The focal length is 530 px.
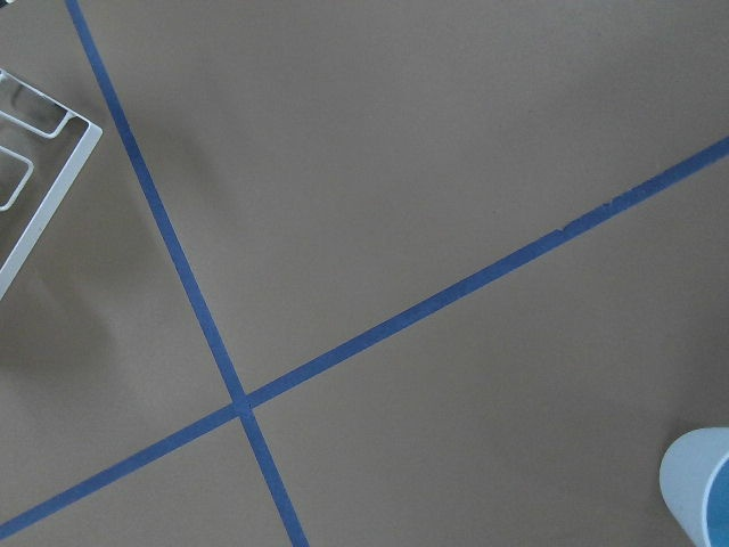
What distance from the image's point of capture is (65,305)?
0.389 metres

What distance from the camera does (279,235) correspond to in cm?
36.5

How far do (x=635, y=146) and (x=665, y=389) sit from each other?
0.485ft

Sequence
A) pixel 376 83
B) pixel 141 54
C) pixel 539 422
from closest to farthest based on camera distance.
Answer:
pixel 539 422 < pixel 376 83 < pixel 141 54

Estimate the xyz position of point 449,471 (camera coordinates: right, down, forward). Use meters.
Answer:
(0.051, 0.118, 0.320)

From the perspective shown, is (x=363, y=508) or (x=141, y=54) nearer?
(x=363, y=508)

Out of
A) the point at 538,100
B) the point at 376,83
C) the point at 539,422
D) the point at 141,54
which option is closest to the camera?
the point at 539,422

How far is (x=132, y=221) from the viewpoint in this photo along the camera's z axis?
38.9cm

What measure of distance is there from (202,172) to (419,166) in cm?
15.8

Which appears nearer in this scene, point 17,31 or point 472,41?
point 472,41

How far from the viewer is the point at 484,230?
33.9cm

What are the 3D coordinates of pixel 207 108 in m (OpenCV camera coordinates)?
(-0.116, -0.124, 0.392)

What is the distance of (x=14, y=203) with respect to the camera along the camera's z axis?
40.8 centimetres

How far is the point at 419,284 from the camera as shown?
34.1cm

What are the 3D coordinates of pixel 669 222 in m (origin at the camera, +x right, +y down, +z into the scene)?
(0.183, -0.032, 0.318)

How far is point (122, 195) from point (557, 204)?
0.308m

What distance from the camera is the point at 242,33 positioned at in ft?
1.301

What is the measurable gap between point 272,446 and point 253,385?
0.134 ft

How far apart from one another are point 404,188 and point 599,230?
125 millimetres

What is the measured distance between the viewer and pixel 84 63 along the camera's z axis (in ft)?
1.377

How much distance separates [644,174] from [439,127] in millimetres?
131

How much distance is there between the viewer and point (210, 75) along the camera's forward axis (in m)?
0.396

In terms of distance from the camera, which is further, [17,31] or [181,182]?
[17,31]
